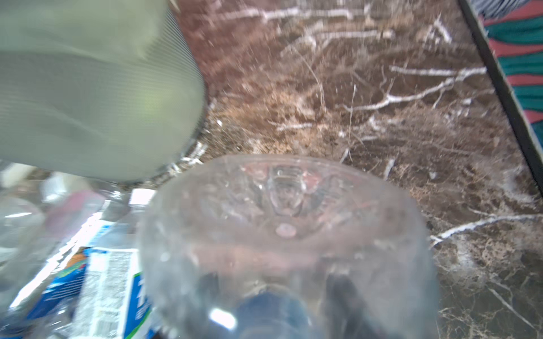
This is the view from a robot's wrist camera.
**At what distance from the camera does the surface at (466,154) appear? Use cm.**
22.5

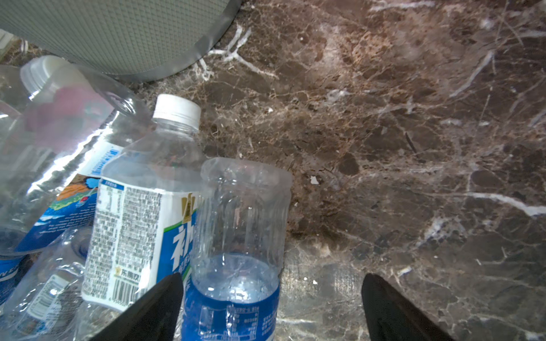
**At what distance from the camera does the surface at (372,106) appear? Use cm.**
15.6

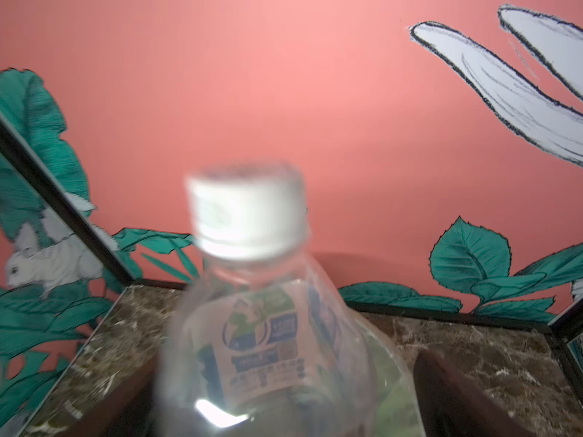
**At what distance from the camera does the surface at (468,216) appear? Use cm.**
45.0

